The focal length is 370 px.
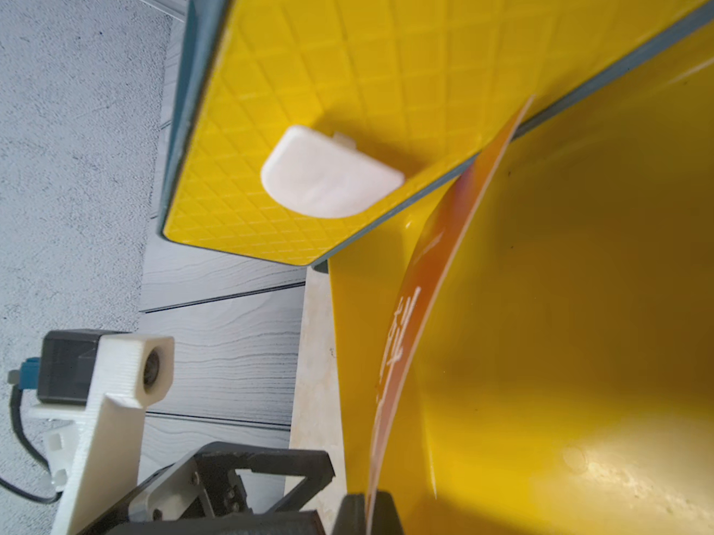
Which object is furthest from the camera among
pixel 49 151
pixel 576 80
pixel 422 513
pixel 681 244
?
pixel 49 151

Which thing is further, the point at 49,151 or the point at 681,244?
the point at 49,151

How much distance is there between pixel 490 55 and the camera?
0.249 ft

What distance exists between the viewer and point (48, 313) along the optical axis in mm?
482

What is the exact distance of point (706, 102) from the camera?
12.1 cm

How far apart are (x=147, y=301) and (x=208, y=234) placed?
451mm

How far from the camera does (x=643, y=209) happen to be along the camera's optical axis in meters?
0.134

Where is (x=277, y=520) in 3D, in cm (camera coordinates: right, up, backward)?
(-3.1, -9.3, -14.0)

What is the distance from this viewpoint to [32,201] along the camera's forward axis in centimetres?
48.7

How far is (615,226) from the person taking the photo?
142mm

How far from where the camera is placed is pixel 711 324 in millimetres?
120

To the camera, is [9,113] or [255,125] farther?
[9,113]

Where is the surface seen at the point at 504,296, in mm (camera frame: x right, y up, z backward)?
(74, -14, -180)

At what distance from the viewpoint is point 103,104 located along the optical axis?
54.5 centimetres

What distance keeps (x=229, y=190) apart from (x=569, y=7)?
10.0 cm

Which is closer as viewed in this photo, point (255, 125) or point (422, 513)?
point (255, 125)

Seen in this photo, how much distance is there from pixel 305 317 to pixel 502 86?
497 millimetres

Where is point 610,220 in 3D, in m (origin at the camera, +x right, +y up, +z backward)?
(0.101, 0.017, -0.143)

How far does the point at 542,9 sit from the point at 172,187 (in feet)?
0.358

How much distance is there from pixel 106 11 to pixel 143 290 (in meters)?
0.380

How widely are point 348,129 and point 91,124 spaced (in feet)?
1.938

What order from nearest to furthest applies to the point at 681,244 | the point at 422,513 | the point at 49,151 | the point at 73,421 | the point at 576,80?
the point at 576,80 → the point at 681,244 → the point at 73,421 → the point at 422,513 → the point at 49,151

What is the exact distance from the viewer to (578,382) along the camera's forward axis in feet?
0.504
